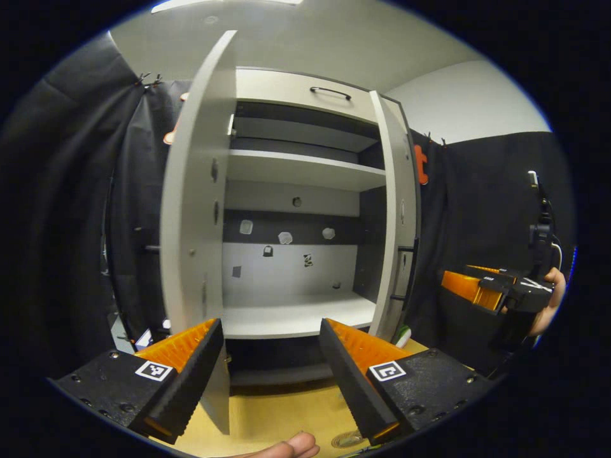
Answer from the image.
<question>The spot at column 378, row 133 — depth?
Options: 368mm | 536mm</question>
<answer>536mm</answer>
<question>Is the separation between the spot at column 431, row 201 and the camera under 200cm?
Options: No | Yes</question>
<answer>Yes</answer>
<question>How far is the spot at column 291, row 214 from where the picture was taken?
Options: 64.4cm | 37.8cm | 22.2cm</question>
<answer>64.4cm</answer>
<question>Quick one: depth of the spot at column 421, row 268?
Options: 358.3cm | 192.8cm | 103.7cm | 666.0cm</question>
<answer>103.7cm</answer>
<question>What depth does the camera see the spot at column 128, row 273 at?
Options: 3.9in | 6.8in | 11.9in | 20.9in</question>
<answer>20.9in</answer>
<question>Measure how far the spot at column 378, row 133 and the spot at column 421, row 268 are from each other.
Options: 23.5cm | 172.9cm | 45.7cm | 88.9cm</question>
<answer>88.9cm</answer>
